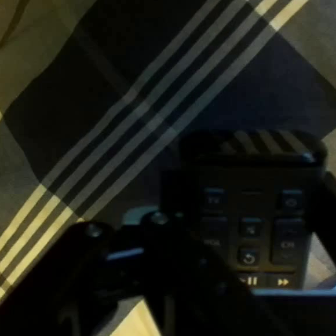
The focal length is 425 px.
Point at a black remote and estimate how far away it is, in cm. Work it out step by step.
Position in the image: (251, 212)
Endpoints: (163, 187), (305, 215)
Size in the image = sqrt((305 - 163)^2 + (215 - 187)^2) = 145 px
Physical size: about 5.0 cm
Depth = focal length * physical size / size in the image = 425 * 5.0 / 145 = 14.7 cm
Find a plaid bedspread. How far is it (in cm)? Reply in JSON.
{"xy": [70, 118], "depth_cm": 25.9}
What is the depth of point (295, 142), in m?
0.152
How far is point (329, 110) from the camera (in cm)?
22.6
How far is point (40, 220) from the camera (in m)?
0.271
